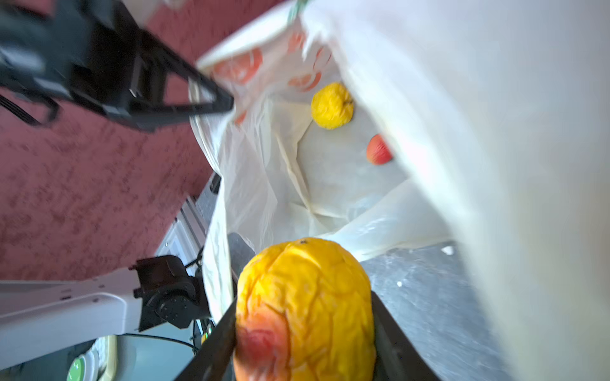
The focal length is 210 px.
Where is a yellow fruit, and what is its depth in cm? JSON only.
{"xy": [303, 326], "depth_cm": 6.6}
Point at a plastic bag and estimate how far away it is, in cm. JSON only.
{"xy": [301, 185], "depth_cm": 37.2}
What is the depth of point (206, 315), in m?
0.33
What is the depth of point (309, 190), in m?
0.36
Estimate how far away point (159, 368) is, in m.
0.44
